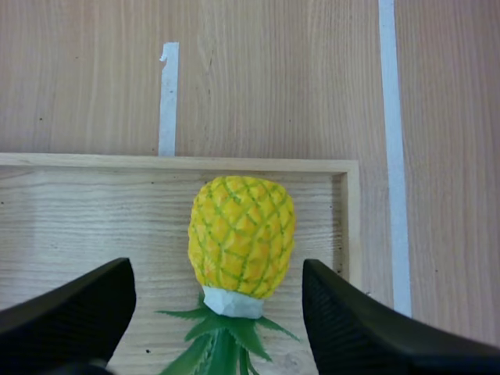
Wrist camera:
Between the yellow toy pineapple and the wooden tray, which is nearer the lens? The yellow toy pineapple.
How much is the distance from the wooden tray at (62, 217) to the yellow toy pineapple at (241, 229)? 5.4 in.
